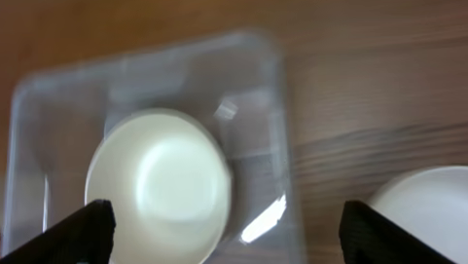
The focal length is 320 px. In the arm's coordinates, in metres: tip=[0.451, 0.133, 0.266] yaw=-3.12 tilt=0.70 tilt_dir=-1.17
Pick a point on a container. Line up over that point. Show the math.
Container: pixel (212, 78)
Where the gripper would land: (294, 184)
Offset right in the image ~ -0.079 m
Offset up in the image ~ 0.113 m
Image right, in the arm's axes = (cos(yaw), sin(yaw)) = (cos(-3.12), sin(-3.12)) = (-1.000, -0.022)
Image up, in the arm's axes = (-sin(yaw), cos(yaw)) = (0.022, -1.000)
Move = offset right * image right + offset up * image up = -0.079 * (-1.000, -0.022) + 0.113 * (0.022, -1.000) = (0.081, -0.111) m
Goal = tip + move = (0.451, 0.133) + (0.081, -0.111) = (0.532, 0.022) m
Length of the move = sqrt(0.081**2 + (-0.111)**2) = 0.137 m
Lined up before the move (within 0.02 m)? 0.137 >= 0.02, so no
